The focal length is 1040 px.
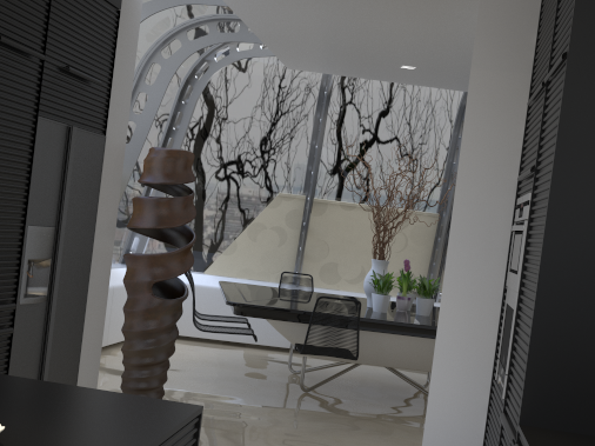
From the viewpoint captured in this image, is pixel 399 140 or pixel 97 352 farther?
pixel 399 140

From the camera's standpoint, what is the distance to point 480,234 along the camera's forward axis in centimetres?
490

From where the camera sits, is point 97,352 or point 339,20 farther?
point 339,20

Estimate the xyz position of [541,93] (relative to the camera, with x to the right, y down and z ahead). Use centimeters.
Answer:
(100, -53, 438)

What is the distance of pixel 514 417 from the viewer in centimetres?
377

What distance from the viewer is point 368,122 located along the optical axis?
37.9 ft

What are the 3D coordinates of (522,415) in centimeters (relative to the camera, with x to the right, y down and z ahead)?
(74, 64, 347)

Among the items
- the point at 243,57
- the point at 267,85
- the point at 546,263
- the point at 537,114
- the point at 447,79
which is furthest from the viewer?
the point at 267,85

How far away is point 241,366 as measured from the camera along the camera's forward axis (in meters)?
9.98

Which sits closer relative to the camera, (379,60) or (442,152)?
(379,60)

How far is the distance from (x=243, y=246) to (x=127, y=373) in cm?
487

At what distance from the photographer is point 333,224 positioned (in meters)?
11.8

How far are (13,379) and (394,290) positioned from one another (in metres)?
9.24

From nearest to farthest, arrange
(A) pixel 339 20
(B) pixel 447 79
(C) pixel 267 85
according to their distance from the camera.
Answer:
1. (A) pixel 339 20
2. (B) pixel 447 79
3. (C) pixel 267 85

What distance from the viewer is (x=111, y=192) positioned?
6.41 m

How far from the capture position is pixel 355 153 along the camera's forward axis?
11652 millimetres

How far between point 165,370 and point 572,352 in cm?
411

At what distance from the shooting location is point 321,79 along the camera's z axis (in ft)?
37.0

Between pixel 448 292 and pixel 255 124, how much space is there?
22.4ft

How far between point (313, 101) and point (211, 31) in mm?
2024

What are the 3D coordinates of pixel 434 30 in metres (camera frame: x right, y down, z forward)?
(0.96, -1.36, 7.49)

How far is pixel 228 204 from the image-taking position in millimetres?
11730

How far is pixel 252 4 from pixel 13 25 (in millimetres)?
2781
